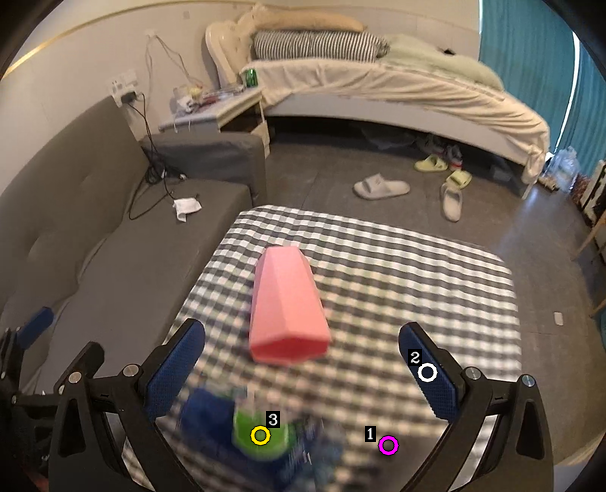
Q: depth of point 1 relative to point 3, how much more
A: roughly 1.2 inches
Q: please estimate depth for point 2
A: roughly 2.9 inches
